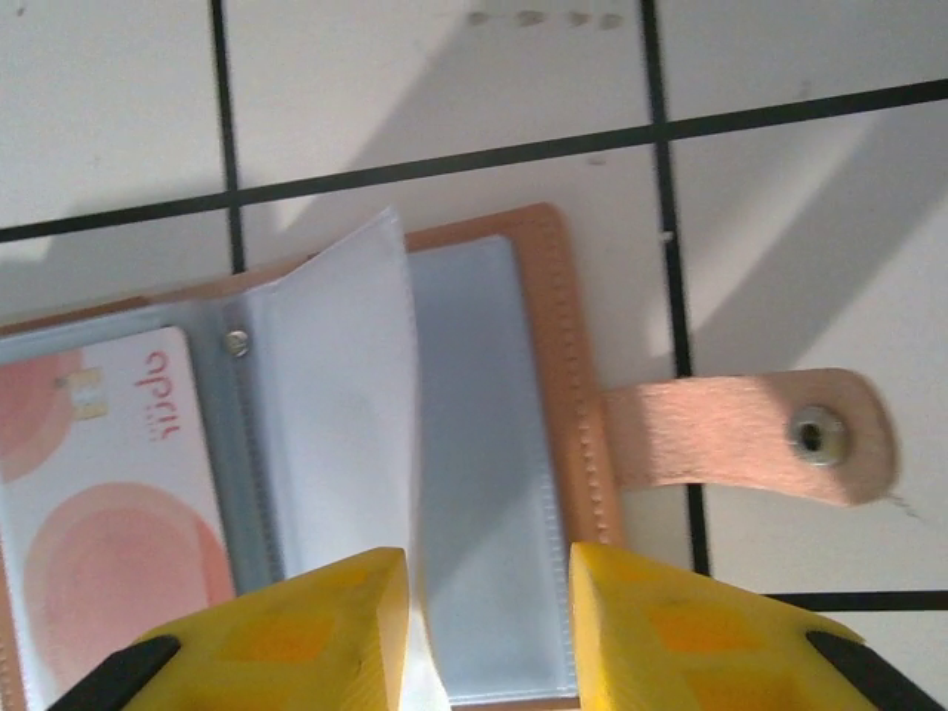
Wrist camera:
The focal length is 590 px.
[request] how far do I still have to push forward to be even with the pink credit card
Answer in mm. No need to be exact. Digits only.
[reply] 37
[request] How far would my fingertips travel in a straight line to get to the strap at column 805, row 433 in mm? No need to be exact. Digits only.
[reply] 71
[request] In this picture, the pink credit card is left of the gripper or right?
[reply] left
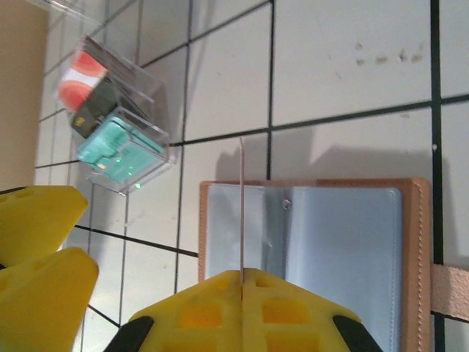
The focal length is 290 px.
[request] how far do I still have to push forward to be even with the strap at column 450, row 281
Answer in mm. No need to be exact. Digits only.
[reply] 29
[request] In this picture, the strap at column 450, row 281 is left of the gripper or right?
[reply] right
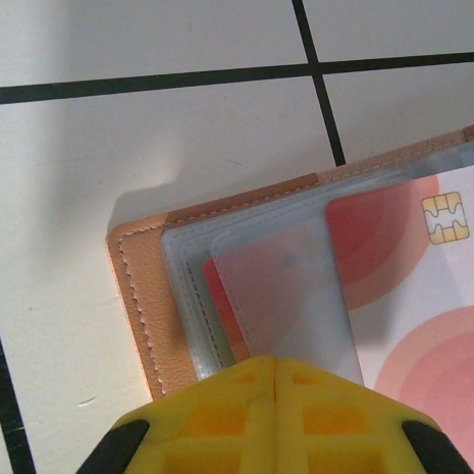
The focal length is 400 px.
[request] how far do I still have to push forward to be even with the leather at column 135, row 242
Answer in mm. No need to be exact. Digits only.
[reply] 17
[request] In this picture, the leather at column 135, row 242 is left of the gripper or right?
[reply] left
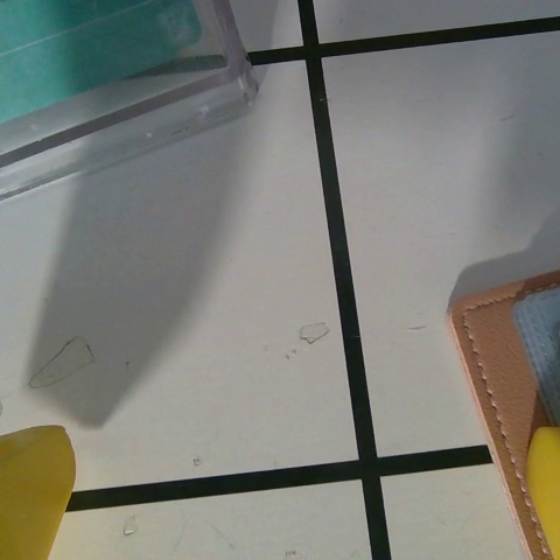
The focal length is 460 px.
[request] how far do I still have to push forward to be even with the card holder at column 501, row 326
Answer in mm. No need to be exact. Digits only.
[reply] 18
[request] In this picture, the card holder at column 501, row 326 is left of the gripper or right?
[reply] right
